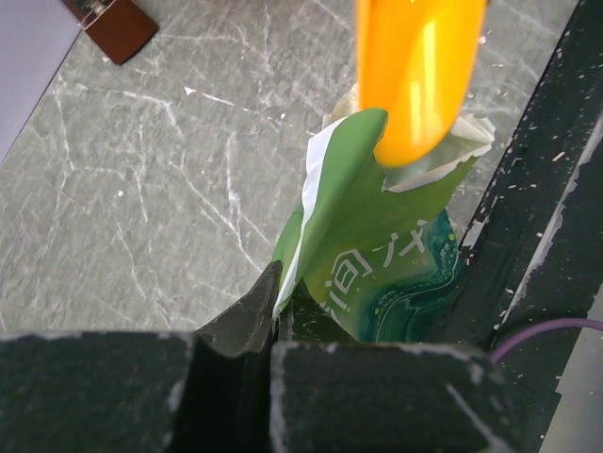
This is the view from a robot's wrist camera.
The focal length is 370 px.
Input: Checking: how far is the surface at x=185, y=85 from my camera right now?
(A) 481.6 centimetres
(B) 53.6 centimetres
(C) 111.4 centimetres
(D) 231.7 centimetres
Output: B
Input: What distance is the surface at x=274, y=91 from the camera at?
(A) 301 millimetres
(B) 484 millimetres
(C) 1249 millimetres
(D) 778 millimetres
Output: B
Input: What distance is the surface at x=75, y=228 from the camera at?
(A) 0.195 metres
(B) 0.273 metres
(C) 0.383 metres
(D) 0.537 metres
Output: D
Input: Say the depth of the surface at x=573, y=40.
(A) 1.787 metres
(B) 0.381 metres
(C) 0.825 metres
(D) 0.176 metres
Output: B
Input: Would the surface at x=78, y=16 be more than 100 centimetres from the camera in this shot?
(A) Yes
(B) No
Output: B
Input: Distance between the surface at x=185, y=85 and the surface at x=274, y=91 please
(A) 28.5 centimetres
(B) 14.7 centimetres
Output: B
